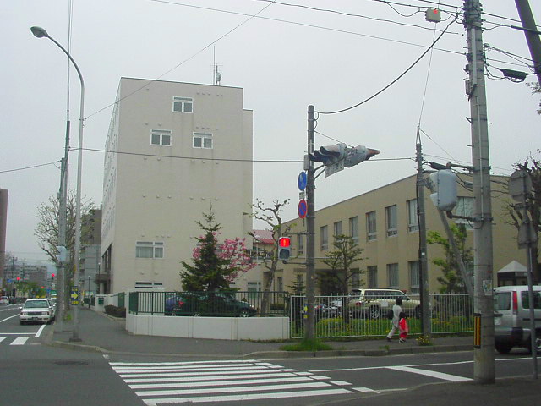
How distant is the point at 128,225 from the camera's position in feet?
147

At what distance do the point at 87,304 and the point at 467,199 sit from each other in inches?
1852

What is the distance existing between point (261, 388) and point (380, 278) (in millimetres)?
29706

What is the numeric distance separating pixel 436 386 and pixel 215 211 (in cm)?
3736

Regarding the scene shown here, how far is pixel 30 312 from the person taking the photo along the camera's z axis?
110 feet

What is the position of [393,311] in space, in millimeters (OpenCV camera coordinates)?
(4129, 3646, 19516)

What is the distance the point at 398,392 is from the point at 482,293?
2.30 m

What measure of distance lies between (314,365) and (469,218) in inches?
240

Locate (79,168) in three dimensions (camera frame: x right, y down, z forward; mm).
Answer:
(-7623, -1369, 23250)

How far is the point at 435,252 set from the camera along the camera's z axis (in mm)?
34188

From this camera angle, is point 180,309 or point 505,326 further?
point 180,309

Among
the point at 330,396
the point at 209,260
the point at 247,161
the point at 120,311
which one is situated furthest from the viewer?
the point at 247,161

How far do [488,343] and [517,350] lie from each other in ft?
29.4

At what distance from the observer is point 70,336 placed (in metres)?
23.3

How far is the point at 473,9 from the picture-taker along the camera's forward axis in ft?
36.1

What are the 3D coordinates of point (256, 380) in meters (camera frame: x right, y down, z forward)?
(-0.29, 3.66, 12.02)

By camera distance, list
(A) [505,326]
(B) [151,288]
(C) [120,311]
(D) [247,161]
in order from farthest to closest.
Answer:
1. (D) [247,161]
2. (B) [151,288]
3. (C) [120,311]
4. (A) [505,326]

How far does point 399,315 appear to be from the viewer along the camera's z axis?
1944 cm

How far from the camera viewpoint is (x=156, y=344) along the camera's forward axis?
63.2 feet

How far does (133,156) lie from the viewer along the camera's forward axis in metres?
45.1

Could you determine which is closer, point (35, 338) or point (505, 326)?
point (505, 326)

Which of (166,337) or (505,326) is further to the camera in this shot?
(166,337)

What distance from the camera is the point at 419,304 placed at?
21.7 metres
